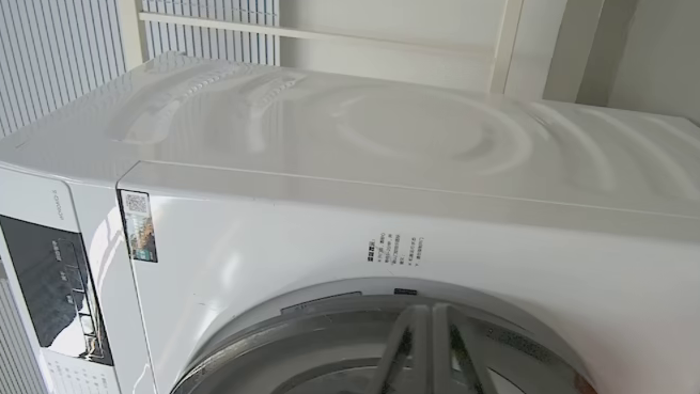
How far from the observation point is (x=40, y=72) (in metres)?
1.421

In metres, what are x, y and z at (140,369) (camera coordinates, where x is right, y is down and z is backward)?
(-0.202, 0.167, -0.511)

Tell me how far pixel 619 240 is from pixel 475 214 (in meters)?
0.128

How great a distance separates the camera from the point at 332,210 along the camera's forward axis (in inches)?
17.44

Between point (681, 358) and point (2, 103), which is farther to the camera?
point (2, 103)

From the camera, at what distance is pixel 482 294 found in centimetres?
44.3

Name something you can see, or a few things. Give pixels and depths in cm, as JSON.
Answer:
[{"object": "washing machine", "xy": [479, 205], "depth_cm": 46.1}]

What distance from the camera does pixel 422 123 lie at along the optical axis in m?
0.656

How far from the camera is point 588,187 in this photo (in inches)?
20.32

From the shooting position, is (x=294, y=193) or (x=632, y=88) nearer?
(x=294, y=193)

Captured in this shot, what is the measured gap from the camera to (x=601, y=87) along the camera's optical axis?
3.751ft

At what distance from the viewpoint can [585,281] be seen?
17.20 inches

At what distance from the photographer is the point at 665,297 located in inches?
17.18

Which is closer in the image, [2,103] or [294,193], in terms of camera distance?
[294,193]

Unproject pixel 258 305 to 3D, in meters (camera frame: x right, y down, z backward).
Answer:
(-0.081, 0.097, -0.467)

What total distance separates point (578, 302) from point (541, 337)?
48 mm

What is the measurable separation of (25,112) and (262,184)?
124.4cm

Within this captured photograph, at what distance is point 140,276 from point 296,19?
1008 millimetres
